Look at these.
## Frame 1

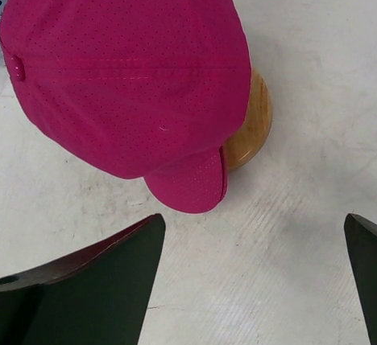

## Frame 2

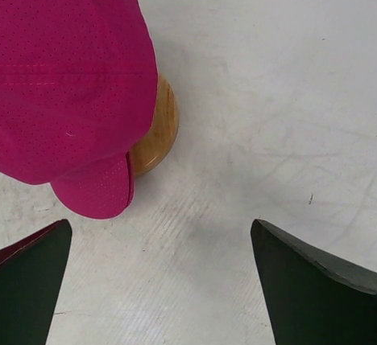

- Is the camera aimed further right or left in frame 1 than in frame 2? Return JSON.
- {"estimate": "left"}
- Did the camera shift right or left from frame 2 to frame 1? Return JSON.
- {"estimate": "left"}
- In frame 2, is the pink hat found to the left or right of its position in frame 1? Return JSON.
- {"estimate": "left"}
